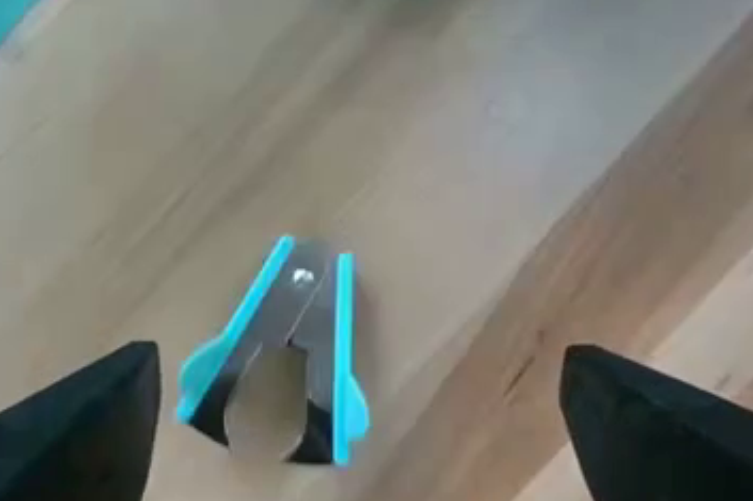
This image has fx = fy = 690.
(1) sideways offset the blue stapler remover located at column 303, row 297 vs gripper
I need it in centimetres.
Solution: left by 1.0
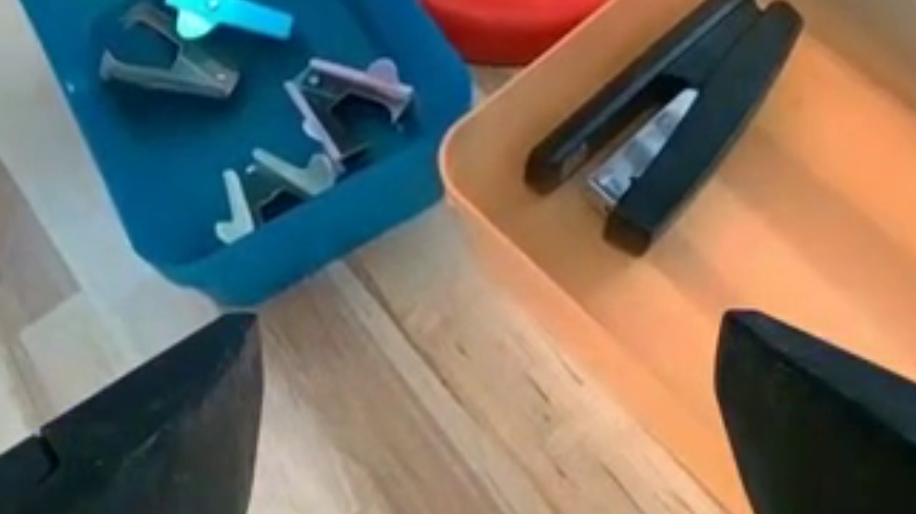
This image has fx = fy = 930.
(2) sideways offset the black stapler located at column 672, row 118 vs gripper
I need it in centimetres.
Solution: right by 8.4
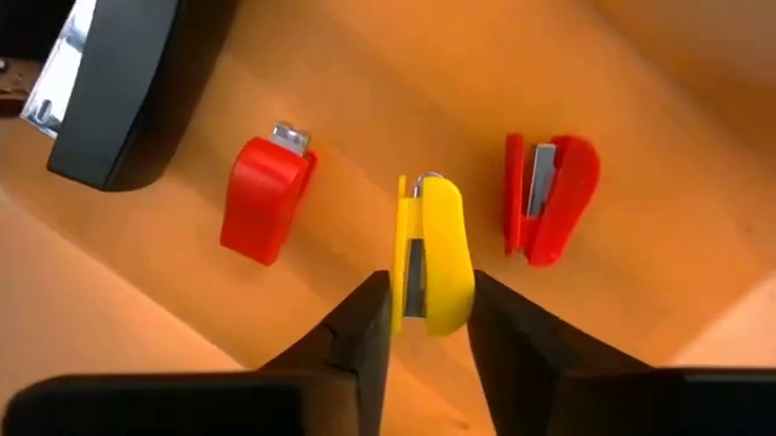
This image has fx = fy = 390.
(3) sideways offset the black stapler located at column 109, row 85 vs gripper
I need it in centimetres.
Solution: left by 8.5
